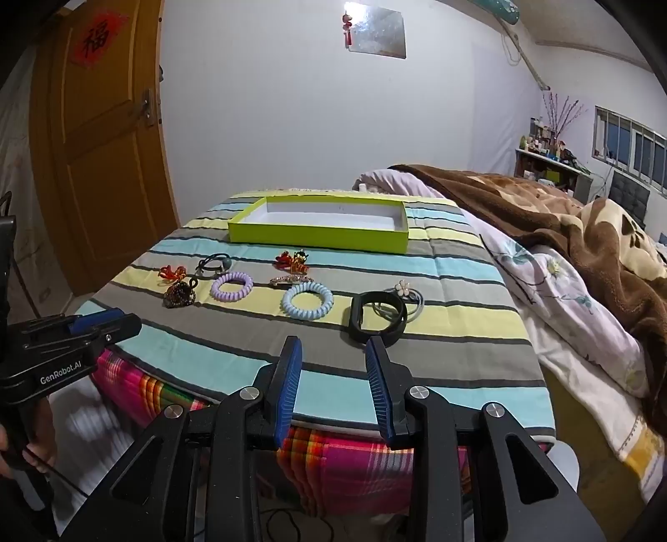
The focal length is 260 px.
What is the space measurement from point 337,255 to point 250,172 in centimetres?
124.7

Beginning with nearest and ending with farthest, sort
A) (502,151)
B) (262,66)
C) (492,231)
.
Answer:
1. (492,231)
2. (262,66)
3. (502,151)

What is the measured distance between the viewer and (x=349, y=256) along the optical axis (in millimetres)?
348

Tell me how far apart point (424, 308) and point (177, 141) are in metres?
1.533

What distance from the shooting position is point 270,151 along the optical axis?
130.8 centimetres

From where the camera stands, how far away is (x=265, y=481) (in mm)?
154

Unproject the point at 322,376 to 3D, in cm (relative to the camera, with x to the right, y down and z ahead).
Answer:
(-0.7, 7.5, 19.0)

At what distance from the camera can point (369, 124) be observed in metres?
1.357

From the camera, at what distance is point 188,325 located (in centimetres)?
23.7

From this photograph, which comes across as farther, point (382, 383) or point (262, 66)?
point (262, 66)

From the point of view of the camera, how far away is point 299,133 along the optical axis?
1291mm

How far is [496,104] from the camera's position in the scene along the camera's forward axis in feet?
4.661

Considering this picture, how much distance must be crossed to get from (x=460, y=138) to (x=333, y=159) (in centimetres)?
102.5

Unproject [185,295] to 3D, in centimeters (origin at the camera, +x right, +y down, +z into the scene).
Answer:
(-17.3, 1.9, 26.8)

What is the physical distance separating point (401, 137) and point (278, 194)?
4.117ft

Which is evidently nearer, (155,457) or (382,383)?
(155,457)

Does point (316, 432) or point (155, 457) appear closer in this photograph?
point (155, 457)

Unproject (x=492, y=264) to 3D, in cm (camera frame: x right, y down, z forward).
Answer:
(23.9, -2.3, 32.6)

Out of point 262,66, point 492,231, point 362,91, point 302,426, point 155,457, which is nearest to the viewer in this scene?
point 155,457

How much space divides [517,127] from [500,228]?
2062mm

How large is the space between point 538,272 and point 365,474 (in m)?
0.481

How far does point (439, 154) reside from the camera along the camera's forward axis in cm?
157.4

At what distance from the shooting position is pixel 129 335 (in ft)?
0.513
